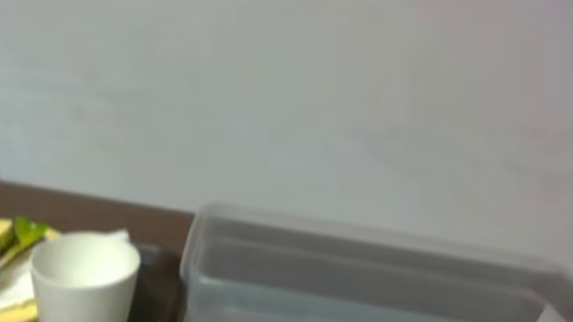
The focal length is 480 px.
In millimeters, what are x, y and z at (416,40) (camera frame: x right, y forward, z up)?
(145, 587, 136)

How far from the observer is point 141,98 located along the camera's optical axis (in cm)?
58.6

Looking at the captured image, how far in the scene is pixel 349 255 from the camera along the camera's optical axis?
44.4 centimetres

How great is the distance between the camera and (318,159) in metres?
0.62

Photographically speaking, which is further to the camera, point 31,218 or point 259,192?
point 259,192

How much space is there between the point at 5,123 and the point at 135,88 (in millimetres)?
184

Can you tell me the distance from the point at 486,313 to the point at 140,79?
450mm

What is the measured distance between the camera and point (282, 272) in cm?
44.0

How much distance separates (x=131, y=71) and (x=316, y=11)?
23.0 centimetres

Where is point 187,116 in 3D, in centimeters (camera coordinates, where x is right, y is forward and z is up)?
(-12.4, 59.5, 5.6)

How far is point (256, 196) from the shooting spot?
627mm

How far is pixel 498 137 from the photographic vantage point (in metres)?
0.62

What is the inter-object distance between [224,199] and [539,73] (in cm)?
39.8

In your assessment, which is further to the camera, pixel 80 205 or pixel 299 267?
pixel 80 205

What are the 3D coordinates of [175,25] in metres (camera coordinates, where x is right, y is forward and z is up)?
(-0.131, 0.566, 0.159)

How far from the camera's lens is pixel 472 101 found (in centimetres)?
61.0

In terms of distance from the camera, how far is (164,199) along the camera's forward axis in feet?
2.04

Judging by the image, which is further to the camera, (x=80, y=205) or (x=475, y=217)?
(x=475, y=217)

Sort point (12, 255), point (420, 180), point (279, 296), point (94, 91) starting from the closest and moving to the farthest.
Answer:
point (279, 296) → point (12, 255) → point (94, 91) → point (420, 180)

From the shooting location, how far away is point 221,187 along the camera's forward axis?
622 mm

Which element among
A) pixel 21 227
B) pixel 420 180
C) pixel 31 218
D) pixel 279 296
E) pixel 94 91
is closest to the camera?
pixel 279 296

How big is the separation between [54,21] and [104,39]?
0.211 feet

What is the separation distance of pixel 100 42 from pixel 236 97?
7.00 inches
